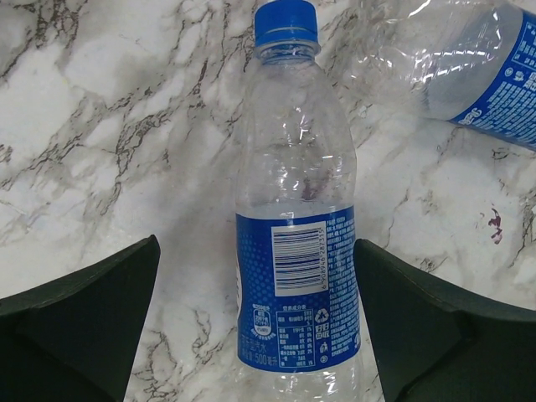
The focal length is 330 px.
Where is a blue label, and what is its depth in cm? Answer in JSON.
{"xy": [298, 307], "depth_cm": 15.0}
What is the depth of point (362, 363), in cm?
21.9
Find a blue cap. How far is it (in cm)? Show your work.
Position in the image: (281, 20)
Opposite edges: (255, 24), (316, 19)
Apparent size = √((316 − 255)² + (24 − 19)²) = 61 px
Real size ≈ 2.8 cm
Depth = focal length × real size / apparent size = 330 × 2.8 / 61 = 15.1 cm
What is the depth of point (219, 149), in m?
0.190
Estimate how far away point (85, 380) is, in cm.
9.0
